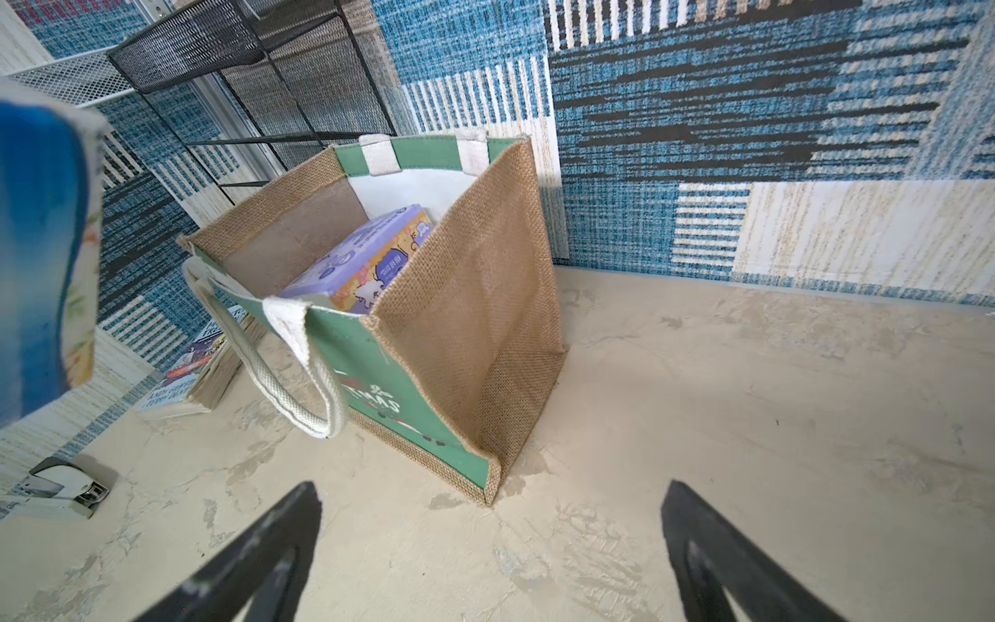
The white handle: still ahead of the fingertips after they advance 160 millimetres in the direction they face? Return a boolean. false
The bag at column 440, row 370: still ahead of the fingertips after they advance 300 millimetres in the direction they face? Return a boolean. false
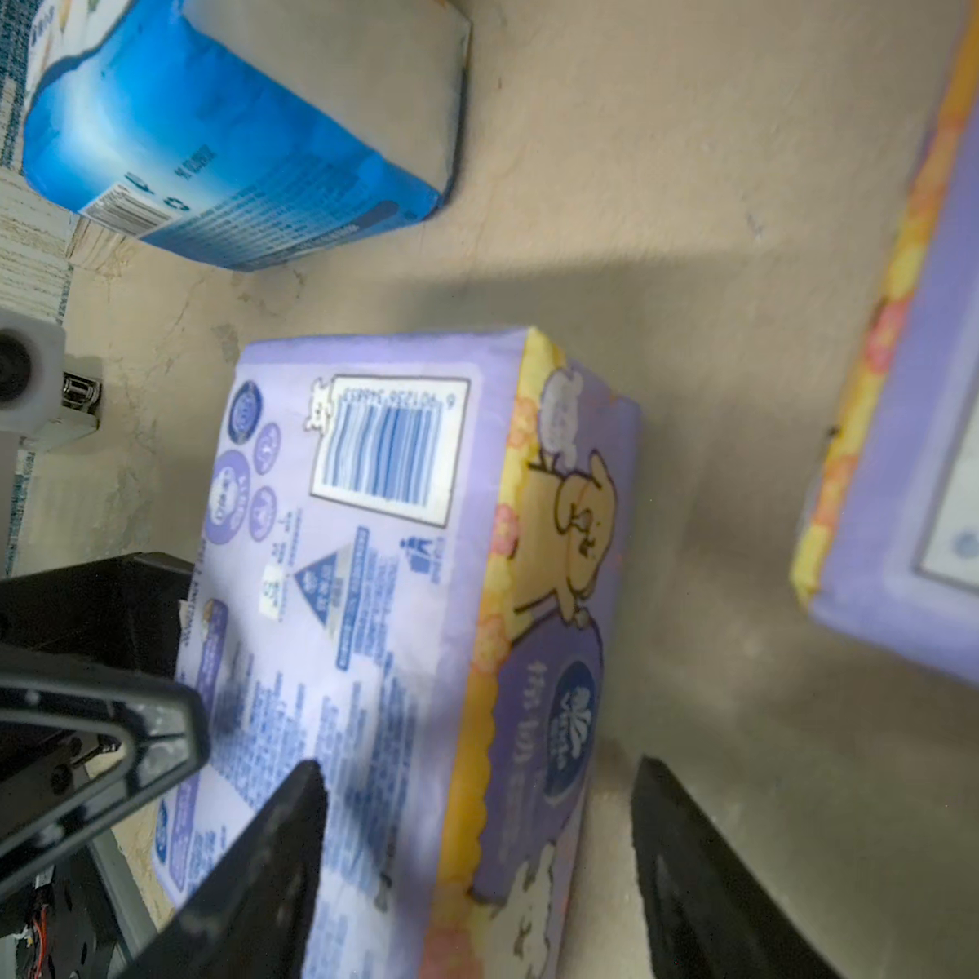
The blue-white pack at column 245, row 130: still ahead of the fingertips after they advance 50 millimetres in the direction they face? Return a boolean. true
